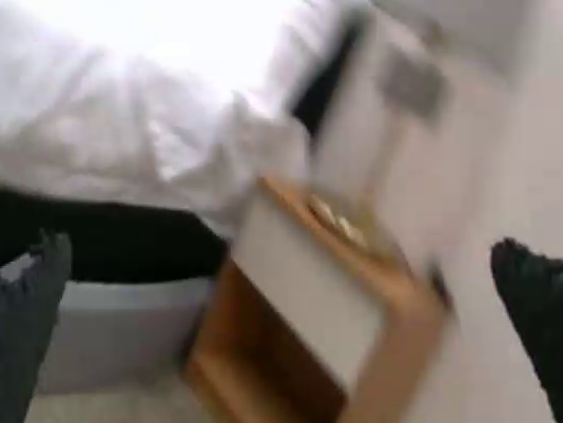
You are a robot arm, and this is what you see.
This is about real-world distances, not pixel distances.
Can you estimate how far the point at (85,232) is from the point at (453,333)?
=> 82.9 cm
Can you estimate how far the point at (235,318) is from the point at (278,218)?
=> 26.8 cm
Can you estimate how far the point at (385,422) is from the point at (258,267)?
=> 38.7 cm
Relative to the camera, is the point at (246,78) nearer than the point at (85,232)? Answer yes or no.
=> No
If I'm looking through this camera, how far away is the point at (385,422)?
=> 114.9 cm
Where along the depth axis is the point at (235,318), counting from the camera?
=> 125.7 cm
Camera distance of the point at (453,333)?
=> 120.4 cm
